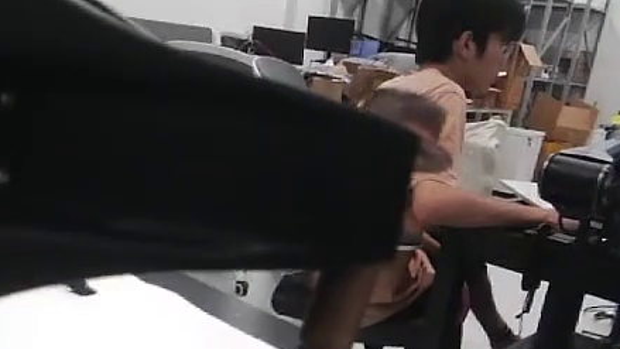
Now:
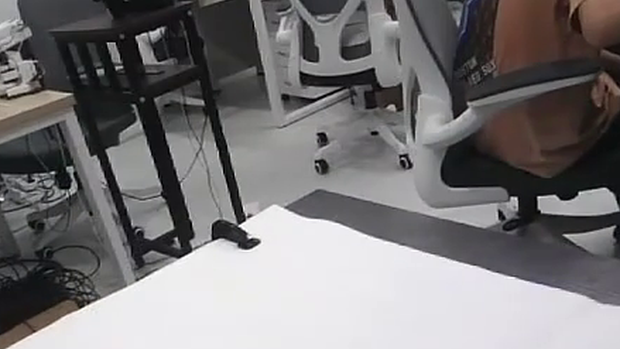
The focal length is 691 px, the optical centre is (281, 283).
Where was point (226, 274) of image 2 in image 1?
[56, 313]
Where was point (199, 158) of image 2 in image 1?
hidden
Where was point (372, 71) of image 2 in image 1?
hidden
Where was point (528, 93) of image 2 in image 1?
hidden
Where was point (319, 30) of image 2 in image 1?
hidden
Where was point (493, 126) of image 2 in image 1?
hidden
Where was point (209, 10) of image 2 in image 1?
hidden
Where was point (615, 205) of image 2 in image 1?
out of view
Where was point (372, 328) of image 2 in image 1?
out of view
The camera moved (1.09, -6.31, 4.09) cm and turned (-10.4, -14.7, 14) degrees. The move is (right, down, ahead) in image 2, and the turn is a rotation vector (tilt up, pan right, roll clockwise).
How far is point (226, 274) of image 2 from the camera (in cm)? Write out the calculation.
In image 1: (56, 313)
Lens distortion: small
Without the rotation = (56, 313) rotated by (10.4, 14.7, -14) degrees = (237, 219)
Disparity in y = 219 − 274 = -55 px
Pixels from centre = 219 − 283 = -64 px
Depth = (focal length × move down − pixels from centre × move ahead) ÷ disparity = (691 × (-6.31) − (-64) × 4.09) ÷ (-55) = (-4360.21 − (-261.76)) ÷ (-55) = -4098.45 ÷ (-55) = 74.5 cm
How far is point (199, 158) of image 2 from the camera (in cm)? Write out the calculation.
In image 1: hidden, so can't triangulate
Depth ≈ 323.0 cm
